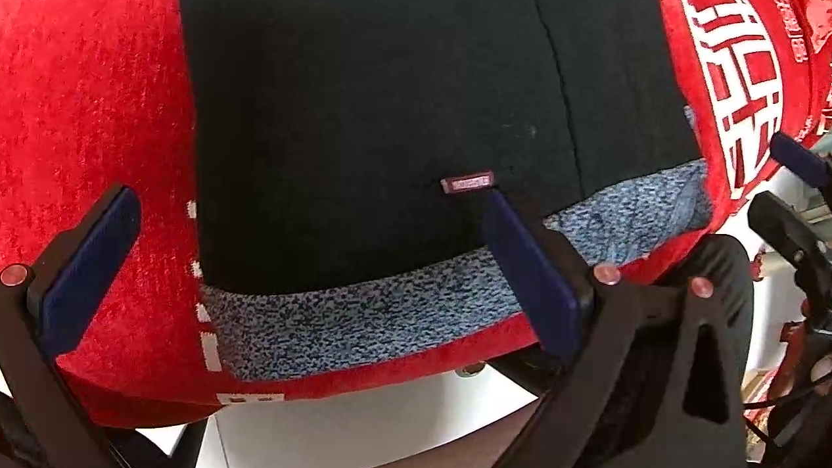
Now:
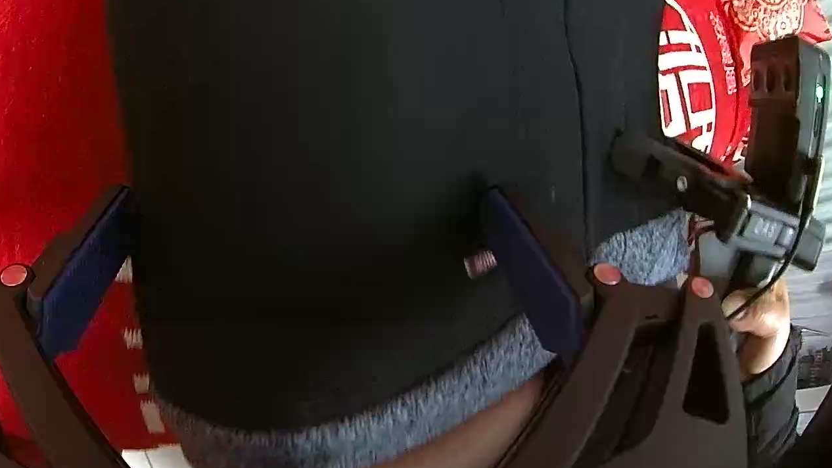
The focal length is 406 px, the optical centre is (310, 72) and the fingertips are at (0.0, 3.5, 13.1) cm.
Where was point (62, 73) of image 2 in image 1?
[156, 81]
